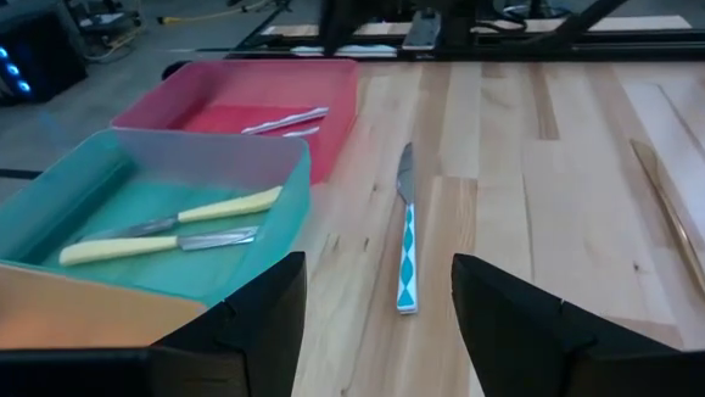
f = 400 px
The spot at pixel x=295, y=40 lies at roughly 71.3 cm from the camera.
Relative to the camera, the spot at pixel x=38, y=154 sits at a depth of 212.4 cm.
The photo places the spot at pixel x=392, y=390 at a depth of 25.4 cm.
Between the spot at pixel x=31, y=70 and the spot at pixel x=210, y=154, the object deeper in the scene is the spot at pixel x=31, y=70.
The 3D distance between the spot at pixel x=38, y=154 and the spot at pixel x=295, y=40 comes to 216.5 cm.
From the viewpoint of this photo, the spot at pixel x=676, y=347 is 25.9 cm away.
The distance between the lens and the spot at pixel x=5, y=10 is 261.1 cm.
